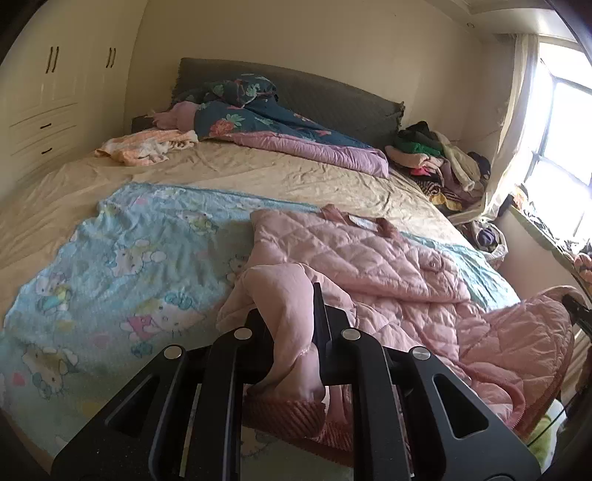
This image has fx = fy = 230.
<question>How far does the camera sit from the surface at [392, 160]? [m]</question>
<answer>The camera is 1.87m from the surface at [392, 160].</answer>
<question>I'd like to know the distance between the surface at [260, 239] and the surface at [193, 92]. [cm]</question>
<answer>Around 153cm.</answer>
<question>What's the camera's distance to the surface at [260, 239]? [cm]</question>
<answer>Roughly 40cm.</answer>
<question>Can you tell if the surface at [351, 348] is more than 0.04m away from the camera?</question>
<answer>Yes</answer>
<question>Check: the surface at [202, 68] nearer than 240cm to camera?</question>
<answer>Yes</answer>
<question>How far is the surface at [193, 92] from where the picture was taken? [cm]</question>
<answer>129cm from the camera.</answer>
